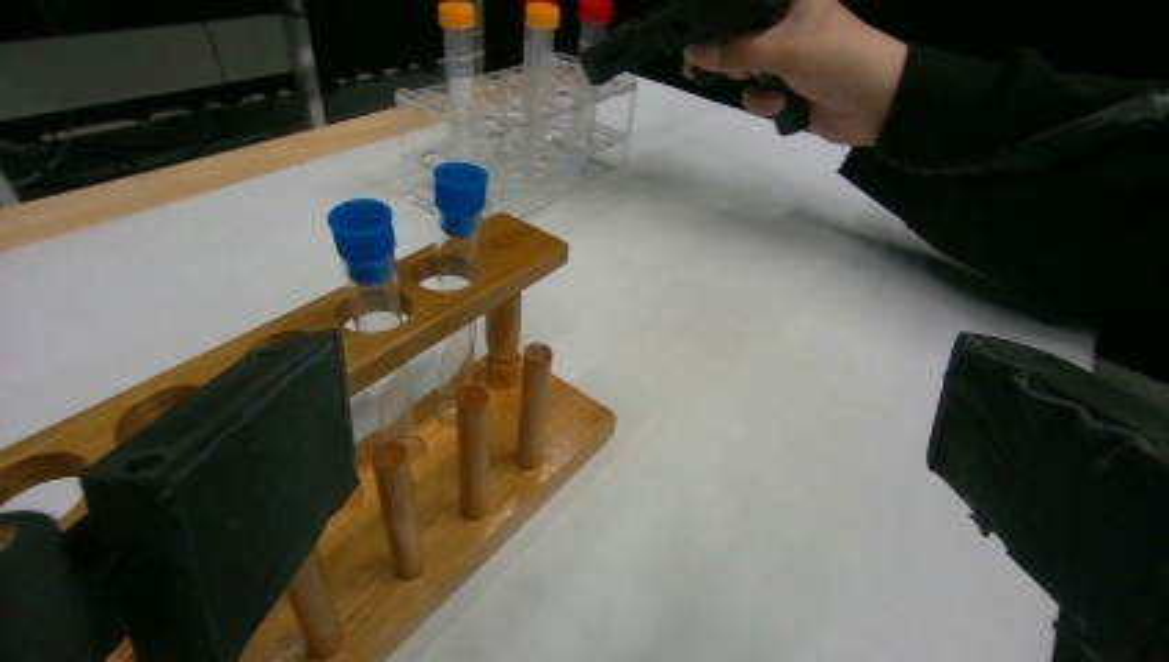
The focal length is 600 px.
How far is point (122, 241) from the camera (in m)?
0.346
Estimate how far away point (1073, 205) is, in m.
0.321
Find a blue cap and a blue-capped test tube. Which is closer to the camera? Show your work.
Blue cap: at (359, 216), depth ≈ 15.8 cm
Blue-capped test tube: at (461, 177), depth ≈ 18.1 cm
Compare the depths: 15.8 < 18.1
Closer: blue cap
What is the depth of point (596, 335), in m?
0.320
